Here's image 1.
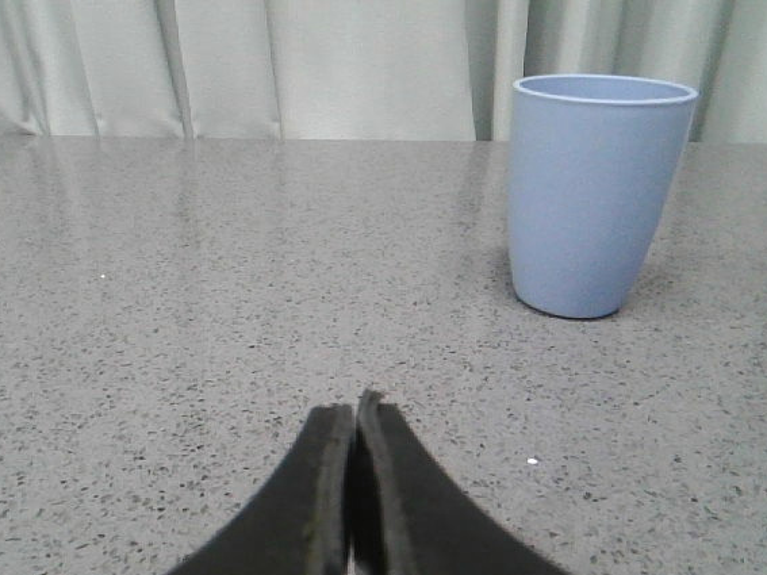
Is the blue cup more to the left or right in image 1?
Right.
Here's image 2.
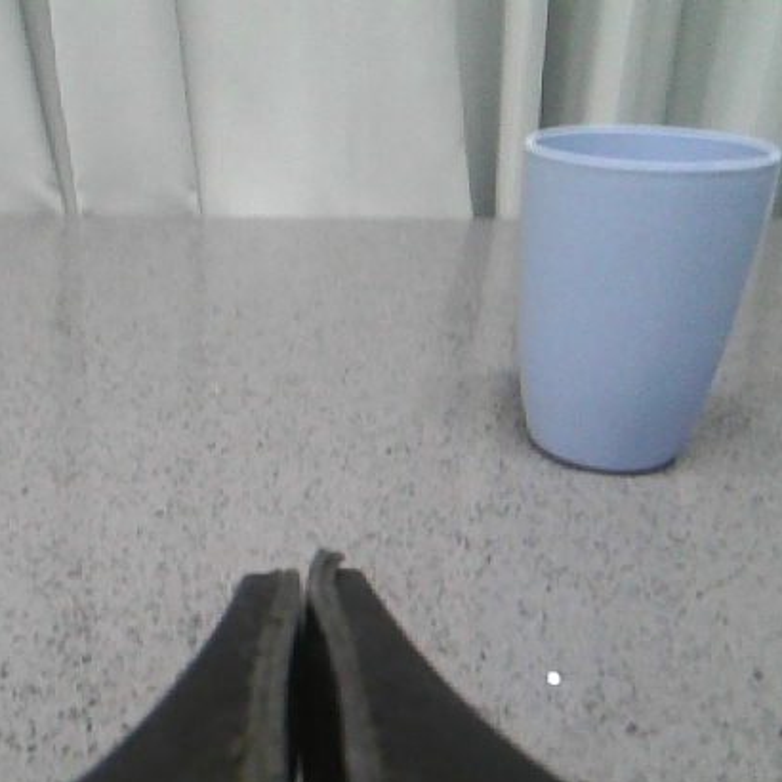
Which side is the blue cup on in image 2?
Right.
